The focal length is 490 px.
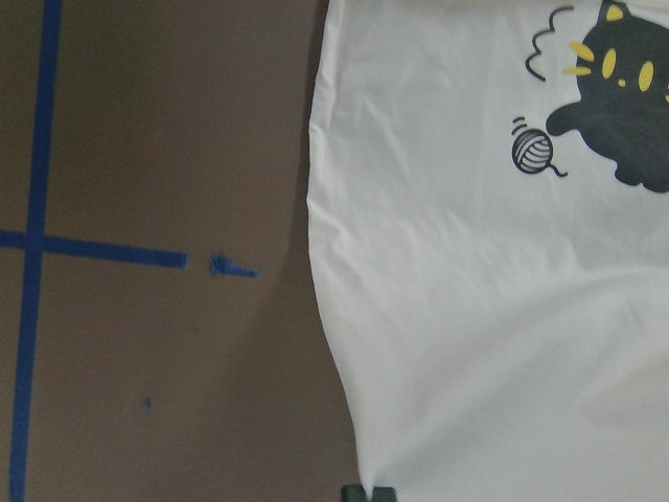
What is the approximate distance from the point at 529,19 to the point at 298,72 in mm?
165

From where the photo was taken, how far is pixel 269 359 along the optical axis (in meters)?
0.339

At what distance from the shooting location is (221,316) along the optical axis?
1.085ft

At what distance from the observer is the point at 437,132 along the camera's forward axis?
33.3 cm

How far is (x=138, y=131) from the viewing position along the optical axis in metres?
0.308

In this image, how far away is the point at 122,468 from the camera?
332mm

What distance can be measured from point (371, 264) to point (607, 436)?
0.206m

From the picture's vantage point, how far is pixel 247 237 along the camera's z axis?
32.7 cm

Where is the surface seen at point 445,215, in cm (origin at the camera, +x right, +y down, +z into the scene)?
(7.5, -2.6, 33.0)

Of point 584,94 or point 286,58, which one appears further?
point 584,94

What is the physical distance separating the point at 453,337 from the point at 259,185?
16.2 cm

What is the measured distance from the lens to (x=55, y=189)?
0.304 metres

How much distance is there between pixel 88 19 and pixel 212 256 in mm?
163

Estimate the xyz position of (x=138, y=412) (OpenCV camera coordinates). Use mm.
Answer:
(-133, 107, 329)

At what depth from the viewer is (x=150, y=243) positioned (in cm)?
31.7

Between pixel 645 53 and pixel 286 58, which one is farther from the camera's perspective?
pixel 645 53

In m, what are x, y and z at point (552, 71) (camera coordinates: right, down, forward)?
(0.153, -0.128, 0.341)

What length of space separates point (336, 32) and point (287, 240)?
139mm

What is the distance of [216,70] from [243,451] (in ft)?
0.851

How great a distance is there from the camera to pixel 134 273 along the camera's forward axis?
0.318 meters
